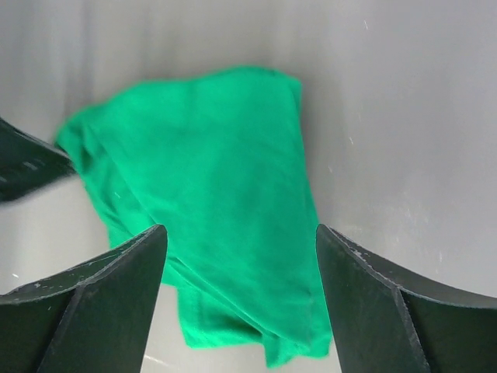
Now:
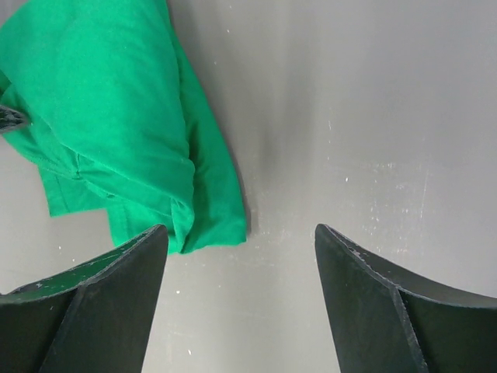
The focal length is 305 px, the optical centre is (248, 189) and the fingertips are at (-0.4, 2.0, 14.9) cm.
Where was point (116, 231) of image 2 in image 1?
[186, 313]
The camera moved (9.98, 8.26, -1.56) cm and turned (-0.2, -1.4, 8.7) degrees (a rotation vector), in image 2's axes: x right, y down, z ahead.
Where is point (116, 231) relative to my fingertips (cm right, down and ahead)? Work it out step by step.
In image 1: (186, 313)
Lens distortion: small
With the camera's turn undone = (186, 313) rotated by (0.2, 1.4, -8.7) degrees = (213, 319)
Parallax in x = 213 - 116 = 97 px
Pixels from centre = 213 - 248 = -35 px
Depth = (focal length * move right - pixels from centre * move ahead) / parallax = (305 * 9.98 - (-35) * (-1.56)) / 97 = (3043.9 - 54.6) / 97 = 2989.3 / 97 = 30.8 cm
Right of the camera = (x - centre x) * depth / focal length = (116 - 248) * 30.8 / 305 = -13.3 cm
Down from the camera = (y - centre y) * depth / focal length = (231 - 189) * 30.8 / 305 = 4.2 cm
Offset = (right, down, depth) - fingertips = (-13.3, 4.2, 30.8) - (-0.4, 2.0, 14.9) = (-12.9, 2.2, 15.9) cm
Between the fingers? no
